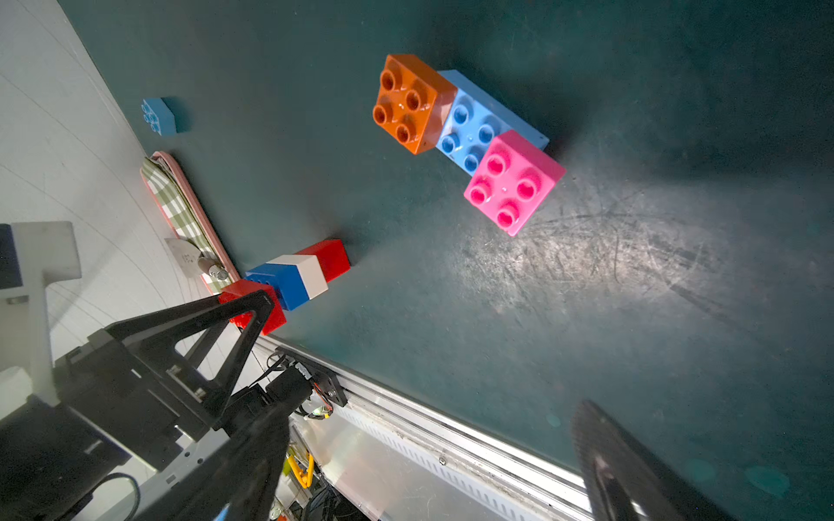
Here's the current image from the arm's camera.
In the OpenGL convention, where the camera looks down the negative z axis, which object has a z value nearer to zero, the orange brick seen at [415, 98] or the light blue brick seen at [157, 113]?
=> The orange brick
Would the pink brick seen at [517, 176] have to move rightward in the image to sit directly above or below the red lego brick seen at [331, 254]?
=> No
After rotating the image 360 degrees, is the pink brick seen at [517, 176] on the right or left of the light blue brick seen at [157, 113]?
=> Right
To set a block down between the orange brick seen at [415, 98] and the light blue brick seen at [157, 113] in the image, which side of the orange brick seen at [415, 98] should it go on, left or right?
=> Left
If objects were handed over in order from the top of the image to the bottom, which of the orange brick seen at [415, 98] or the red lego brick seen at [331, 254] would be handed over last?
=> The red lego brick
